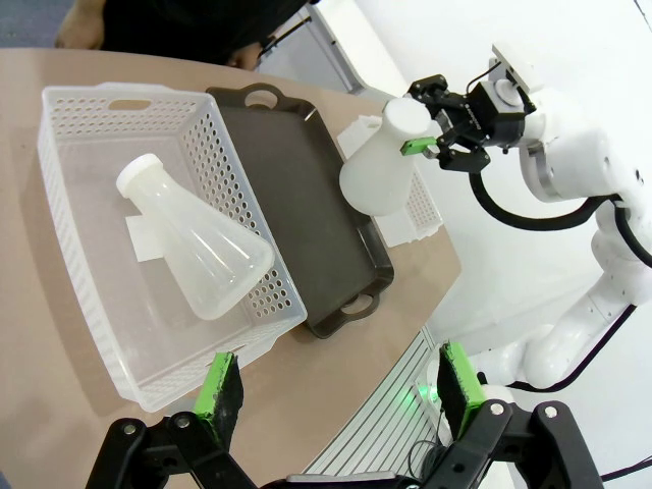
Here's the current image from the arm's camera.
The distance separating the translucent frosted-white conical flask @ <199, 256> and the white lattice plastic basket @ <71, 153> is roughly 0.185 meters.
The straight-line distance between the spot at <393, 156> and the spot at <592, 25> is 1.614 meters.
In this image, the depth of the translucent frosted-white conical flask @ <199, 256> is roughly 0.330 meters.
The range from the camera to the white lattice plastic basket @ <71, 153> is 0.306 meters.
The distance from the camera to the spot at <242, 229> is 0.369 meters.
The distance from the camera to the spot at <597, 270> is 1.310 meters.
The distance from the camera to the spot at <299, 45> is 1.993 meters.
